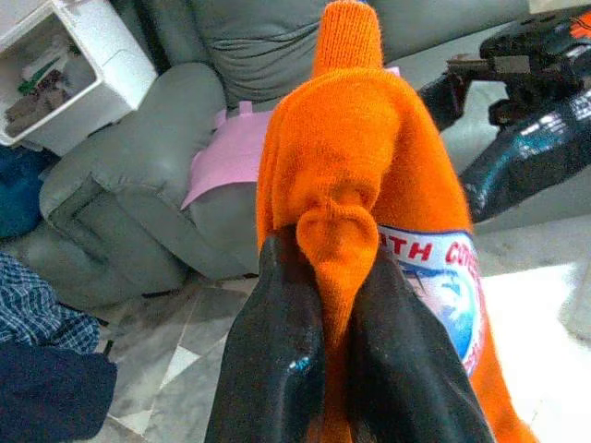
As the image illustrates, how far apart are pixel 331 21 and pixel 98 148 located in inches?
38.99

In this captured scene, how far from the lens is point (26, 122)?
937mm

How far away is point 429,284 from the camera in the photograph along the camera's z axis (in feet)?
0.354

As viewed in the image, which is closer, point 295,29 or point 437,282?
point 437,282

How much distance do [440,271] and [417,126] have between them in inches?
1.87

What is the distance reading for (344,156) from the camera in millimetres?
70

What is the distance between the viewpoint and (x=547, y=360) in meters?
0.797

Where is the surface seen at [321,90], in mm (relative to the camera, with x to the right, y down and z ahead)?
(4, -25, 73)

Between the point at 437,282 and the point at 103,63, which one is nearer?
the point at 437,282

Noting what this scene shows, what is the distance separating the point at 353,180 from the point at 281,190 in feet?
0.054

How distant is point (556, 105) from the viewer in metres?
0.153

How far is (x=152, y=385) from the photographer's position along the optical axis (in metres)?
1.056

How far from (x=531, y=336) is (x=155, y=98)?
1119 millimetres

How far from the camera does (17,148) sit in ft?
3.230

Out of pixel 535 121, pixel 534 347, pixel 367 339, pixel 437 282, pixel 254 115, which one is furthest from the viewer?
pixel 254 115

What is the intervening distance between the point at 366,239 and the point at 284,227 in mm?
19

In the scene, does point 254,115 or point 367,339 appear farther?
point 254,115

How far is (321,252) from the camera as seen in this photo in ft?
0.222

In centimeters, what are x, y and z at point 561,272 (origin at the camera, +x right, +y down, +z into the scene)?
(63.9, 13.2, 90.7)

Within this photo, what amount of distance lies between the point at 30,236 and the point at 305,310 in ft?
3.947

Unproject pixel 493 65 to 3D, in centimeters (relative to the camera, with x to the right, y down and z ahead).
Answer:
(9.8, -7.7, 18.9)

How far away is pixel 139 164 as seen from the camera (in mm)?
850

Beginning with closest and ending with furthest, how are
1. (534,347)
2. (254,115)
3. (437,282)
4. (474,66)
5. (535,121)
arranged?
(437,282)
(535,121)
(474,66)
(534,347)
(254,115)
